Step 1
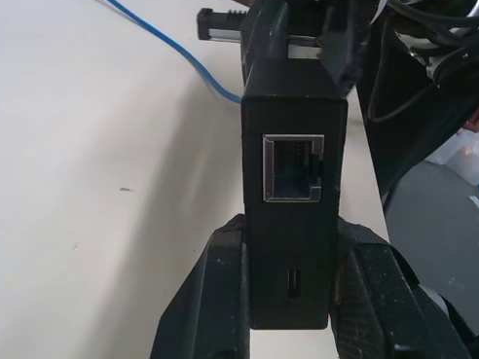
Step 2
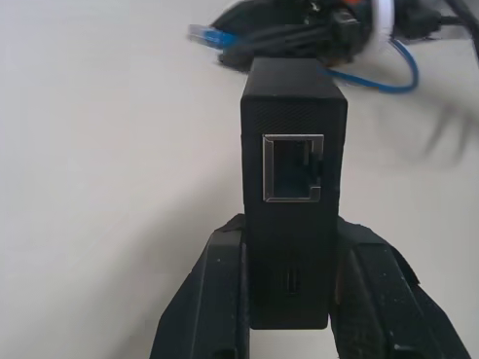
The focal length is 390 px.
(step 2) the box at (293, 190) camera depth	7.8 cm
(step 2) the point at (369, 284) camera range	6.6 cm
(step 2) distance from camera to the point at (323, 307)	8.5 cm
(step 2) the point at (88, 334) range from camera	11.8 cm
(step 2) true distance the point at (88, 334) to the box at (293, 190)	8.4 cm
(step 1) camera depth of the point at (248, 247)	8.3 cm
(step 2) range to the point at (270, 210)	7.9 cm
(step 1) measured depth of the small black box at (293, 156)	7.7 cm
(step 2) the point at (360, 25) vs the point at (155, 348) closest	the point at (155, 348)
